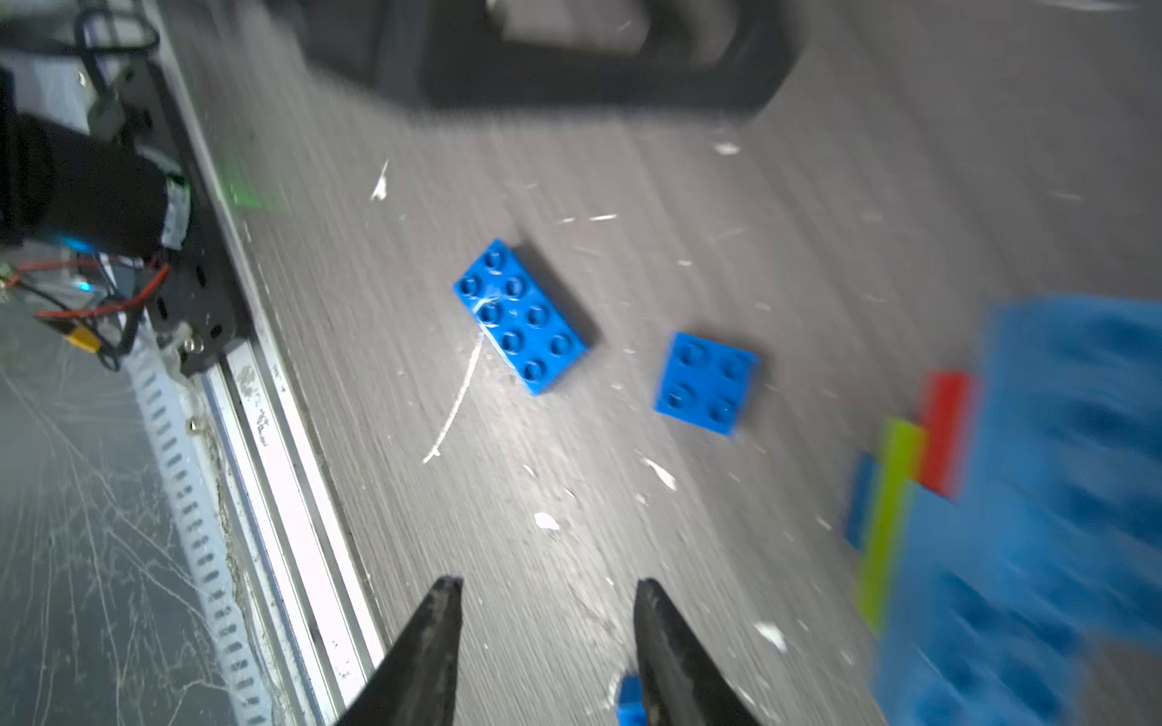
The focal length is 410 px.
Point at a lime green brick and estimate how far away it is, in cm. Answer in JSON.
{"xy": [902, 447], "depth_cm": 13.2}
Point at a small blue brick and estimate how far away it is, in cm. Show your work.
Pixel: (534, 339)
Edge pixels: (474, 262), (561, 372)
Apparent size = √((561 − 474)² + (372 − 262)²) = 140 px
Physical size ≈ 6.2 cm
Depth = focal length × physical size / apparent size = 410 × 6.2 / 140 = 18.2 cm
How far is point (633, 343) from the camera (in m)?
0.184
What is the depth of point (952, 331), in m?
0.149
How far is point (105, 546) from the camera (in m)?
0.303
